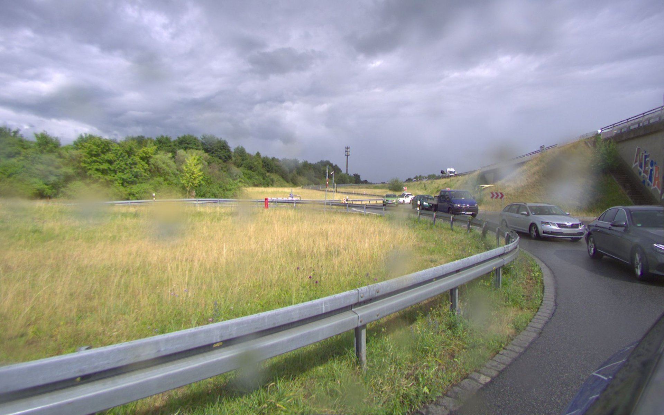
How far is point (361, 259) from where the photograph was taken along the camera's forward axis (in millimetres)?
8311

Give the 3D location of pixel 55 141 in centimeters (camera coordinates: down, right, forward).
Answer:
(-823, -3786, 4775)

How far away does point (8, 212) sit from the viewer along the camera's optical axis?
21789 millimetres

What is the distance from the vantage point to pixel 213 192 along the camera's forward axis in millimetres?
51807

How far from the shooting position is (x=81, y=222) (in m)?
21.7

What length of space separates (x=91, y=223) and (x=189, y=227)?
255 inches

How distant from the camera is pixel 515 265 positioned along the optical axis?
23.7 feet

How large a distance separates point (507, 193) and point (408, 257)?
28.0 m

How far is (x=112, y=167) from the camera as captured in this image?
4719cm

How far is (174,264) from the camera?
9556 mm

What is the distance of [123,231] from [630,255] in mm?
21429

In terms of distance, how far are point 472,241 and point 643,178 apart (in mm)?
23619

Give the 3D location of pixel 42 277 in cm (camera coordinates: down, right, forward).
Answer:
(149, -603, 725)

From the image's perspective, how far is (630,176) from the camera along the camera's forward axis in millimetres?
26599

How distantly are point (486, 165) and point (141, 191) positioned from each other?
2743 inches

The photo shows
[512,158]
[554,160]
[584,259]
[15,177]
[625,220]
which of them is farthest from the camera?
[512,158]

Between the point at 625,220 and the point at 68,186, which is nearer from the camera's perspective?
the point at 625,220

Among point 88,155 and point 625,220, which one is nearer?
point 625,220

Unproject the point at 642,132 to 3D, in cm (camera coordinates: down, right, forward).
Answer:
(-521, 2382, 2602)

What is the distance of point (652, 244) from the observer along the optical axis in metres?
6.55

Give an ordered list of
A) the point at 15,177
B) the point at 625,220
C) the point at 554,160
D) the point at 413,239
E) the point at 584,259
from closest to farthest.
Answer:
the point at 625,220
the point at 584,259
the point at 413,239
the point at 554,160
the point at 15,177

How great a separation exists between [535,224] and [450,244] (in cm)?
445

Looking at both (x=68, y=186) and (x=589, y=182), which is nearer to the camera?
(x=589, y=182)
